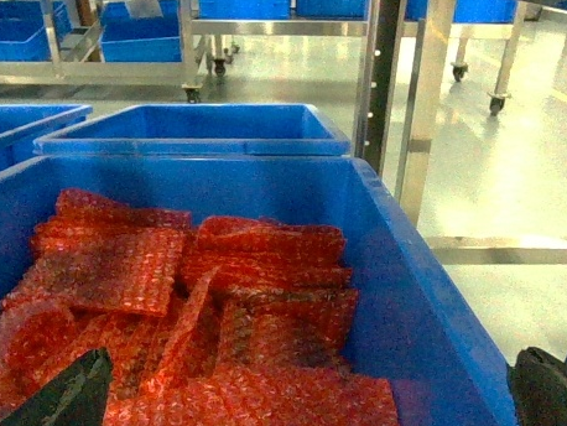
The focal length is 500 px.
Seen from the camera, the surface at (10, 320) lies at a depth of 34.5 cm.
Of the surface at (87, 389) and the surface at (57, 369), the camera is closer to the surface at (87, 389).
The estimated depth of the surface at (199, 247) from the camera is 44.7 cm.
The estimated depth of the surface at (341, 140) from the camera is 56.1 cm.
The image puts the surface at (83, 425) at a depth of 8.2 cm.
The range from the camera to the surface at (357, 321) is 41.4 cm.
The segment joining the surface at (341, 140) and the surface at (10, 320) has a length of 37.3 cm.
